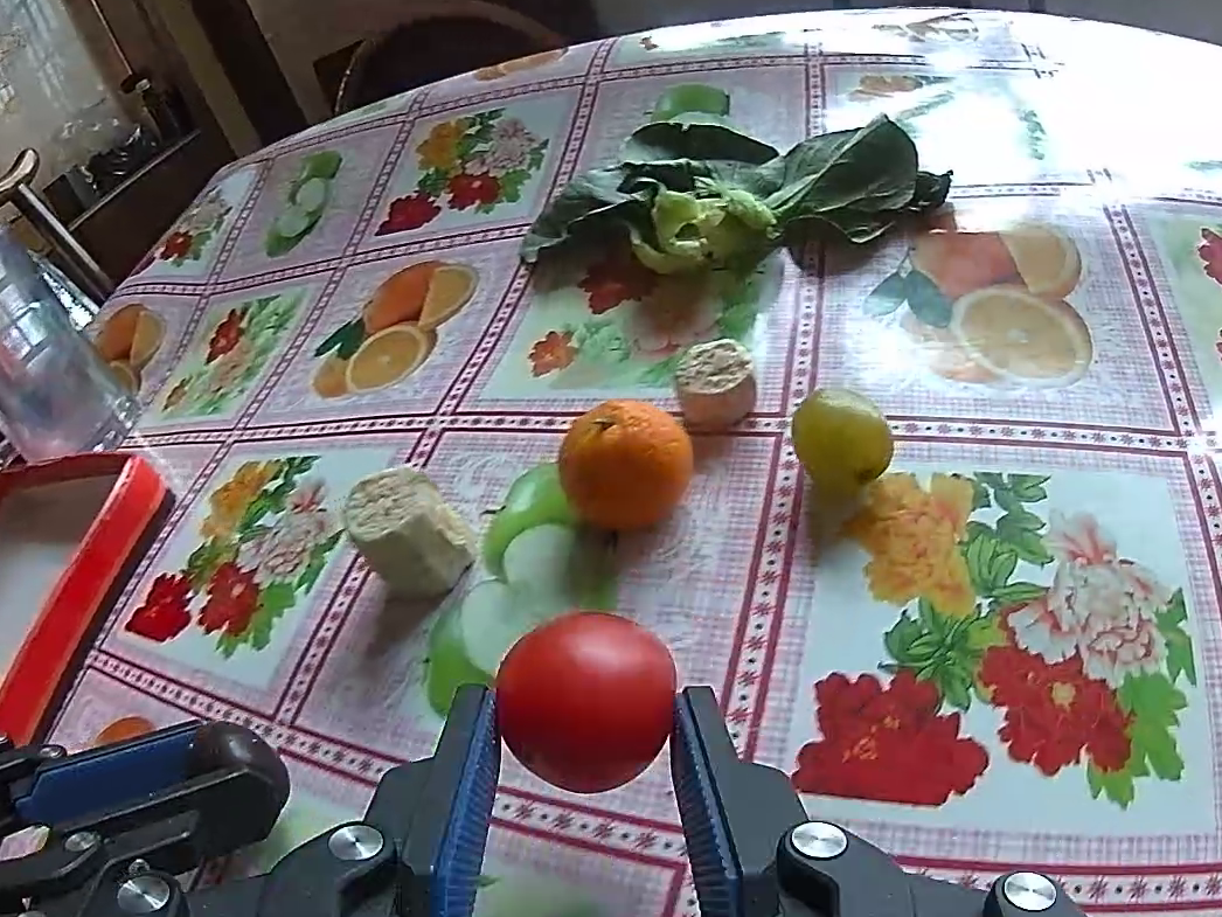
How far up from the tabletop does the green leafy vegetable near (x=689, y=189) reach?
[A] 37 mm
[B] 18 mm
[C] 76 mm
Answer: [A] 37 mm
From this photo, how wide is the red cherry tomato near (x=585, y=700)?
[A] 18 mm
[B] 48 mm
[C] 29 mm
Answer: [C] 29 mm
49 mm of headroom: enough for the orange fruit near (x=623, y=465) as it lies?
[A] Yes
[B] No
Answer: [A] Yes
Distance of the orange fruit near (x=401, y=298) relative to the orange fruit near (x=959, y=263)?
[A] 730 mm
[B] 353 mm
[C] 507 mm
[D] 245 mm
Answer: [D] 245 mm
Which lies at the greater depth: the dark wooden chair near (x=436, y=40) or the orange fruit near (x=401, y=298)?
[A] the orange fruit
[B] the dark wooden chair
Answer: [B] the dark wooden chair
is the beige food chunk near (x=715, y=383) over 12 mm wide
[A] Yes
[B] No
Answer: [A] Yes
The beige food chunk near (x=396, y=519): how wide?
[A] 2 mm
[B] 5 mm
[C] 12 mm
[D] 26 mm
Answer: [D] 26 mm
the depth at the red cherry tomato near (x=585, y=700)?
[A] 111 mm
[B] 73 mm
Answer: [A] 111 mm
